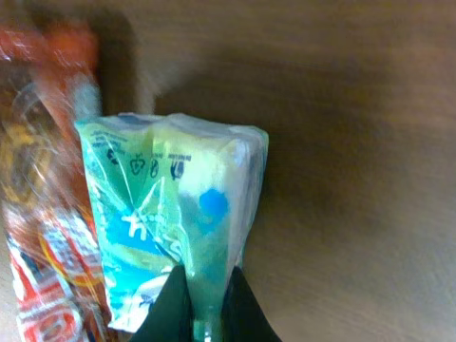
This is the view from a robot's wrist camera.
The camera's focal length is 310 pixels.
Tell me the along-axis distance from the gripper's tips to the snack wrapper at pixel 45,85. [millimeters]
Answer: Approx. 32 millimeters
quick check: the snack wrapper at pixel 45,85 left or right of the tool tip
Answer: Left
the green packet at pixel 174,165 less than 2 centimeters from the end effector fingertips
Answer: No
